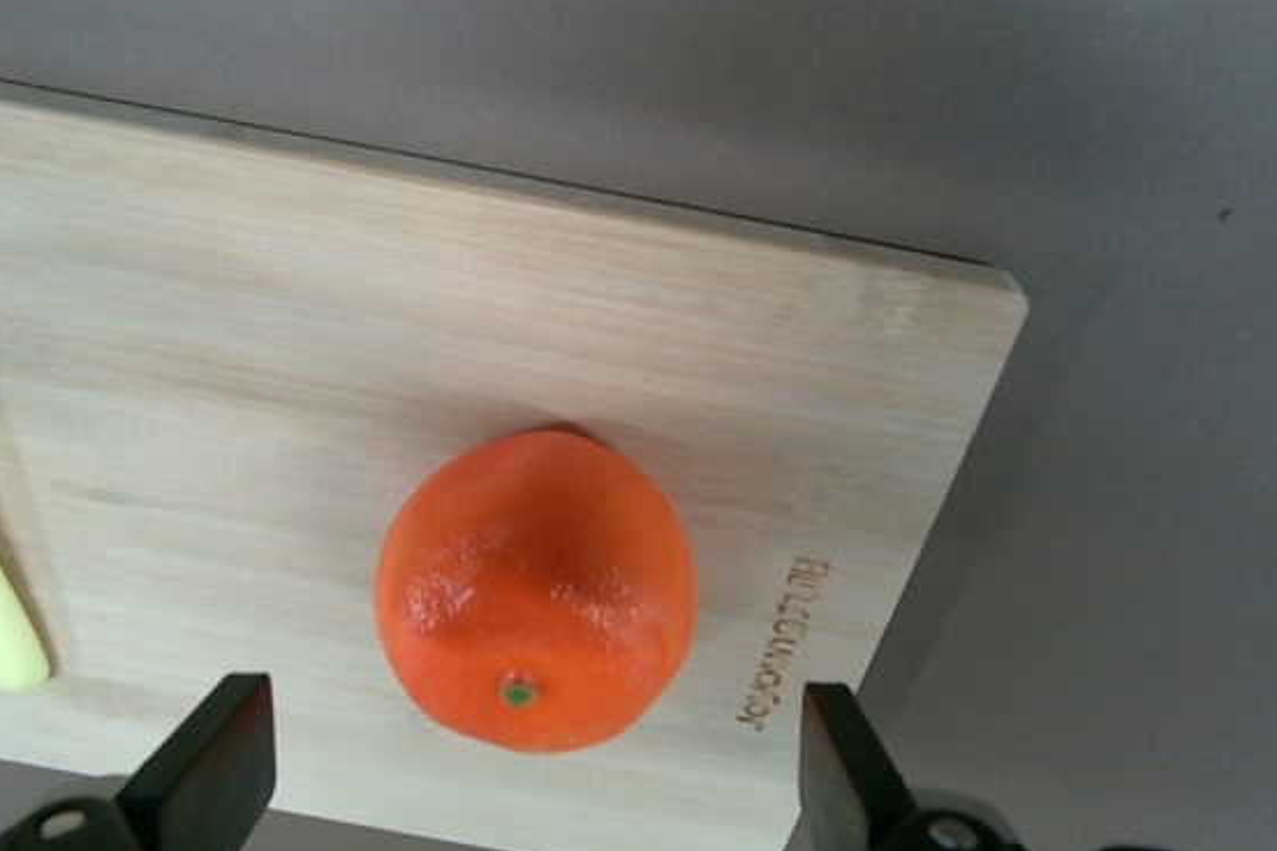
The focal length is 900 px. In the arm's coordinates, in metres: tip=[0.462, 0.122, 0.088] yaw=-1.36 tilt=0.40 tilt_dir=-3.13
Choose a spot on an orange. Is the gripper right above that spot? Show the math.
Orange: at (535, 590)
Spot straight below the gripper: (555, 630)
Offset right in the picture ~ -0.004 m
Offset up in the picture ~ 0.009 m
Picture right, in the arm's axes = (cos(yaw), sin(yaw)) = (cos(-1.36), sin(-1.36)) = (0.209, -0.978)
Picture up, in the arm's axes = (-sin(yaw), cos(yaw)) = (0.978, 0.209)
Move = offset right * picture right + offset up * picture up = -0.004 * (0.209, -0.978) + 0.009 * (0.978, 0.209) = (0.008, 0.006) m
Target = tip + move = (0.462, 0.122) + (0.008, 0.006) = (0.470, 0.128) m
Length of the move = sqrt(0.008**2 + 0.006**2) = 0.010 m
Lined up (within 0.02 m)? 0.010 < 0.02, so yes
